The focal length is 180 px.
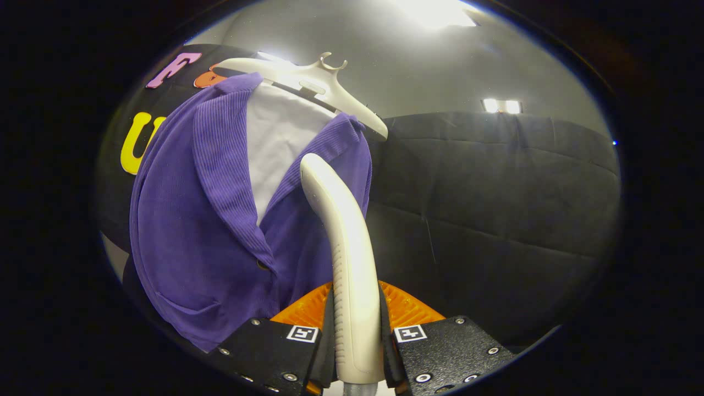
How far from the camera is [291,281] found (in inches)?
8.29

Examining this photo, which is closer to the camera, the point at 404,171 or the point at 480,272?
the point at 480,272

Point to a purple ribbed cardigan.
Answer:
[192, 231]

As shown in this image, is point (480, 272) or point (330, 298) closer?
point (330, 298)

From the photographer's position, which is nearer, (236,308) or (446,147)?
(236,308)

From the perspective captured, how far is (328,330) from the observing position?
6.9 cm

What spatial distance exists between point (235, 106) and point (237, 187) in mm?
109

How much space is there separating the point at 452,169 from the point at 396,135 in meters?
0.41

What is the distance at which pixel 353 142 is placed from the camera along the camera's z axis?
9.11 inches

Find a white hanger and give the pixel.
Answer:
[324, 85]

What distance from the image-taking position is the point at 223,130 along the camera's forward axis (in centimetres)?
13.5

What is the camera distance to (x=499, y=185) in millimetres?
450

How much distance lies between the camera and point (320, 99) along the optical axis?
0.24 meters

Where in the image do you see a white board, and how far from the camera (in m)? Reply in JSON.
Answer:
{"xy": [278, 138], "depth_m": 0.202}

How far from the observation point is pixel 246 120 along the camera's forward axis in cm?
16.5

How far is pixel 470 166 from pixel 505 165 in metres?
0.14

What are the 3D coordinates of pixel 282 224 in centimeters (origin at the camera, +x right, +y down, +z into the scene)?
(-9.0, 2.7, 20.1)

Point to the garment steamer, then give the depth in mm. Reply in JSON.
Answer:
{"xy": [344, 236], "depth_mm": 123}

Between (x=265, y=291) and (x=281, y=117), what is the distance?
0.26 metres

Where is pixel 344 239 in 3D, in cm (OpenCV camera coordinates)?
(-0.9, 2.7, 12.2)

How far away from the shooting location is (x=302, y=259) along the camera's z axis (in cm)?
22.1
